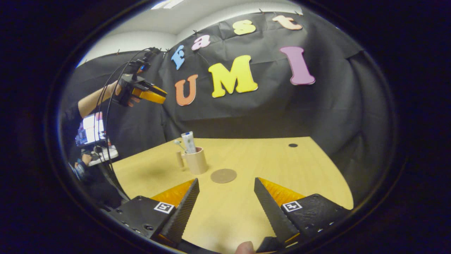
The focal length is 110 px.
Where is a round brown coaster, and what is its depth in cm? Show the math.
Location: (223, 176)
Opposite edges: (210, 178), (237, 173)
Apparent size = √((237 − 210)² + (178 − 173)²) = 27 px
Actual size ≈ 9.2 cm
Depth = focal length × actual size / apparent size = 110 × 9.2 / 27 = 37.5 cm
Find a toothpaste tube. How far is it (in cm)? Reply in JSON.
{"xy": [188, 141], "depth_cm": 40.0}
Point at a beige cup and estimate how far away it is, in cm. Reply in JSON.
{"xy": [196, 161], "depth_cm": 38.6}
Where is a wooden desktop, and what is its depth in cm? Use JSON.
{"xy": [282, 165], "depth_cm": 35.9}
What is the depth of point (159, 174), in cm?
39.4
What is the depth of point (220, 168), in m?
0.419
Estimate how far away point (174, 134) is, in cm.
109.5
